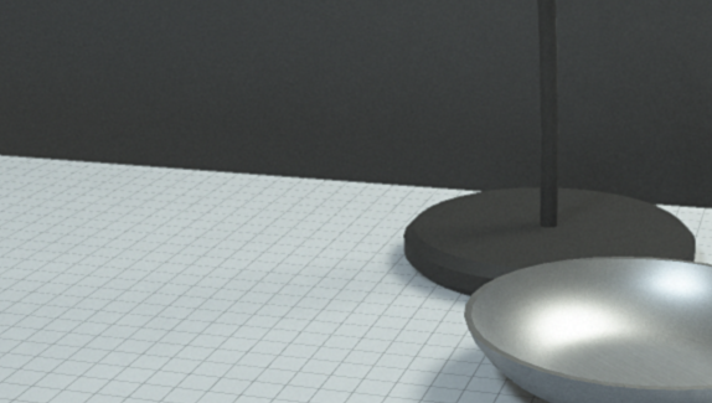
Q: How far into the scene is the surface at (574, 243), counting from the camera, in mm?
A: It's about 699 millimeters away.
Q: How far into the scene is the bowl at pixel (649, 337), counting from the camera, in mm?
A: It's about 616 millimeters away.
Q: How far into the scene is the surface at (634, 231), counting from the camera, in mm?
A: It's about 716 millimeters away.
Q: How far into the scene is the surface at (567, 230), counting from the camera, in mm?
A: It's about 720 millimeters away.
